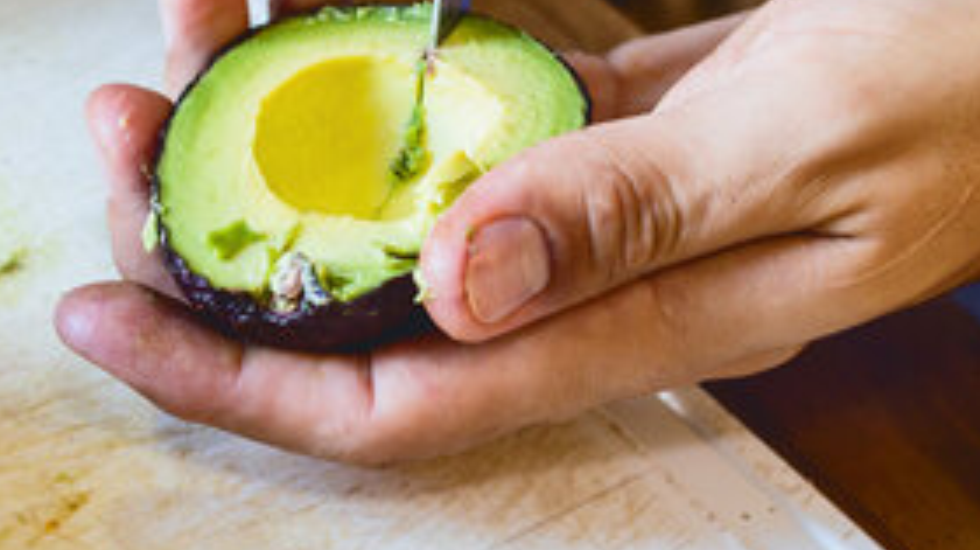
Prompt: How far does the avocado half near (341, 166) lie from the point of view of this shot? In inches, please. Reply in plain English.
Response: About 24.2 inches from the camera.

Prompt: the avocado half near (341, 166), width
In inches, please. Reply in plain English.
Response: Somewhere near 3.3 inches.

